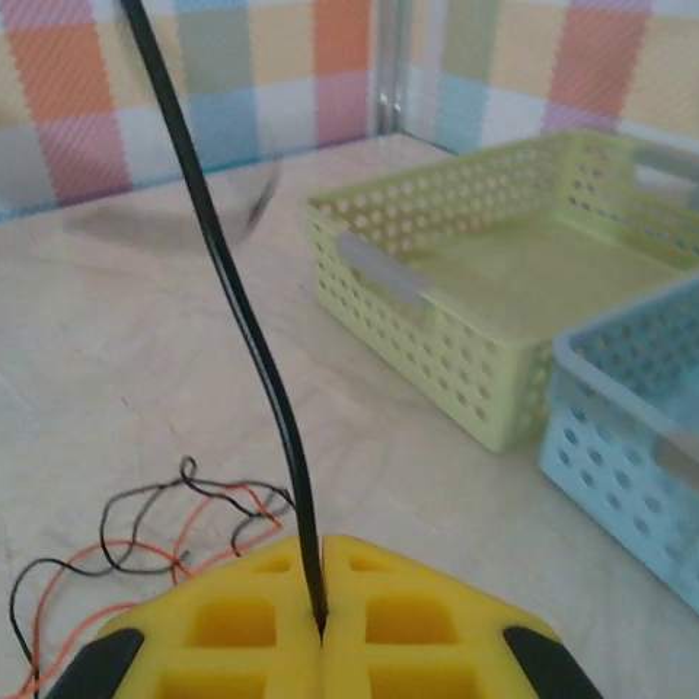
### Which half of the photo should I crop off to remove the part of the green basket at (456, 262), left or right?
Right

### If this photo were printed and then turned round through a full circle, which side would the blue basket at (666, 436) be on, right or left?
Right

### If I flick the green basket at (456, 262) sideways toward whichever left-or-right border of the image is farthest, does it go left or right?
Left

